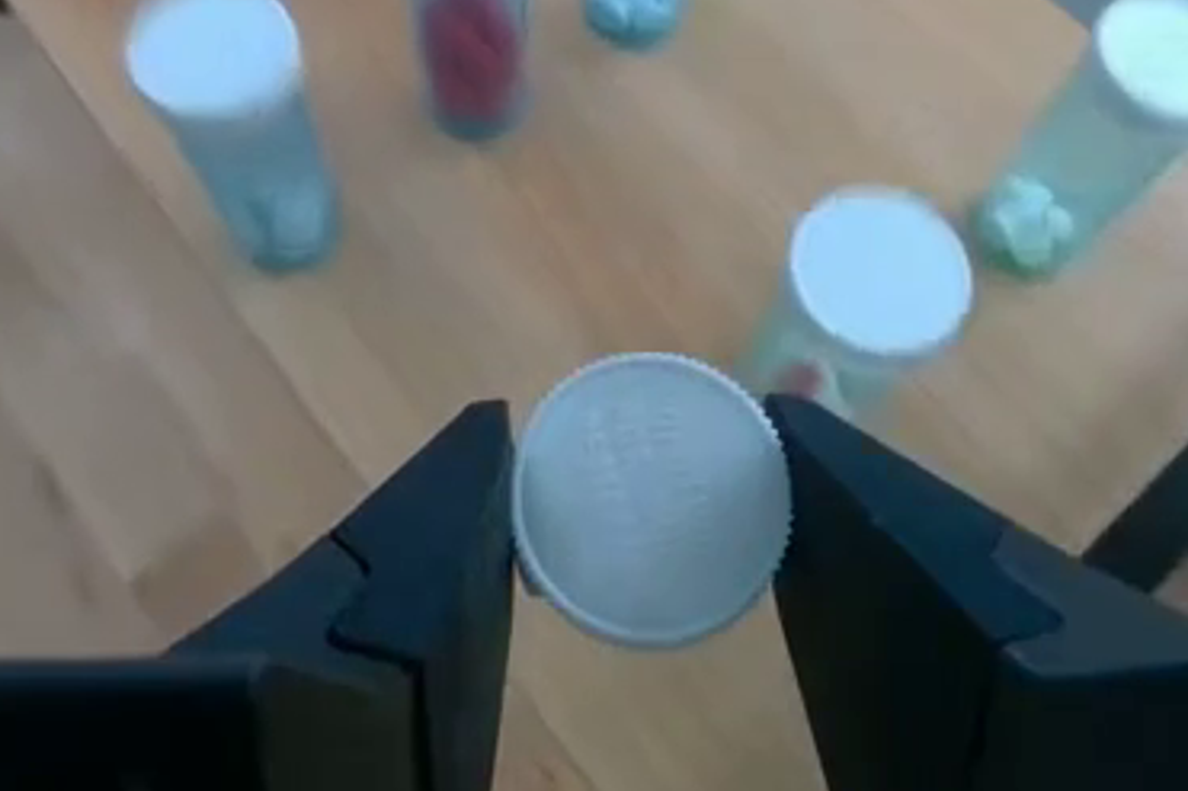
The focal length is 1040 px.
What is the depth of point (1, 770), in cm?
3.6
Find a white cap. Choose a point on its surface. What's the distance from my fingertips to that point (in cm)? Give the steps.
Where the fingertips would meet: at (650, 438), depth ≈ 10.9 cm
White cap: at (651, 485), depth ≈ 9.3 cm
Forward = object depth − fingertip depth = 9.3 − 10.9 = -1.6 cm
Right of the fingertips ≈ -0.1 cm
Down from the fingertips ≈ 0.2 cm
Distance = √(forward² + right² + down²) = √((-1.6)² + (-0.1)² + 0.2²) = 1.6 cm
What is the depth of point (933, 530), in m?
0.075
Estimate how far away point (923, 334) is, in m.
0.146
